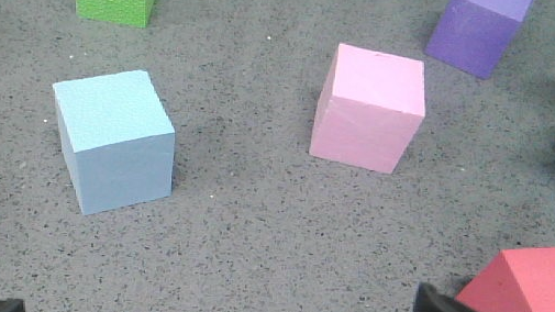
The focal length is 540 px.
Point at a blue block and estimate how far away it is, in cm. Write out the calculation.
Location: (118, 133)
Edges: (108, 74), (128, 205)
Size in pixels = sqrt((128 - 108)**2 + (205 - 74)**2) = 133 px
Real size ~ 8.3 cm
Depth = focal length * real size / size in pixels = 540 * 8.3 / 133 = 33.7 cm
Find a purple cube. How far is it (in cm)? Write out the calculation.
Location: (488, 6)
Edges: (447, 6), (511, 38)
Size in pixels = sqrt((511 - 447)**2 + (38 - 6)**2) = 72 px
Real size ~ 5.8 cm
Depth = focal length * real size / size in pixels = 540 * 5.8 / 72 = 43.5 cm
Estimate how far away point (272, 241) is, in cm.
35.0
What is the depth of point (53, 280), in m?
0.315
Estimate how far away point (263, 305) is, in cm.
32.1
